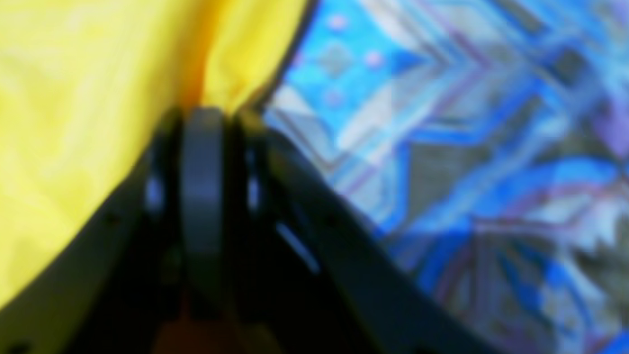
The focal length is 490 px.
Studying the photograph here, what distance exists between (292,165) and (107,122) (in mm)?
48

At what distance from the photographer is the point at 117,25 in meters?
0.113

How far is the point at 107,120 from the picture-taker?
0.358ft

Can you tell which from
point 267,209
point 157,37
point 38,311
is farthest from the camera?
point 157,37

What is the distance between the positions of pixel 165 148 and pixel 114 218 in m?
0.019

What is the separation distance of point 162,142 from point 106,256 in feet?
0.096

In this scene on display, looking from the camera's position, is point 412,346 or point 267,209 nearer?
point 412,346

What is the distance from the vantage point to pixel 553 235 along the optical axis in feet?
0.389

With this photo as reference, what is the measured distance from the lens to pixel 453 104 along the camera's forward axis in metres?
0.121

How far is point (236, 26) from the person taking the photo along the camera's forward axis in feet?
0.379

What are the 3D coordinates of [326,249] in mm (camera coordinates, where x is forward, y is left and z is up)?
(76, -1, -11)

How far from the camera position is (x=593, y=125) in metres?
0.122

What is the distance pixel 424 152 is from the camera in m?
0.119

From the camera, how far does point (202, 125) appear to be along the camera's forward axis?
0.096 m

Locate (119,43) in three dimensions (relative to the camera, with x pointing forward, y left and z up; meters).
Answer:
(0.112, 0.047, 0.032)

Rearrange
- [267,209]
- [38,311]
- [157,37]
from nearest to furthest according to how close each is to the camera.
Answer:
[38,311] < [267,209] < [157,37]

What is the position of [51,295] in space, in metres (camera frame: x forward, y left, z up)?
(0.062, 0.036, -0.016)

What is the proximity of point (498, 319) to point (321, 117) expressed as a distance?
58 millimetres

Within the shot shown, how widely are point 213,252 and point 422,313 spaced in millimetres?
38

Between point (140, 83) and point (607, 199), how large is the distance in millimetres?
106

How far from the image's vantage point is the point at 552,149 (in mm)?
121

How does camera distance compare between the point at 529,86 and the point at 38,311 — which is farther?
the point at 529,86

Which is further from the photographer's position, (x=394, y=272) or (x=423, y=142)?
(x=423, y=142)
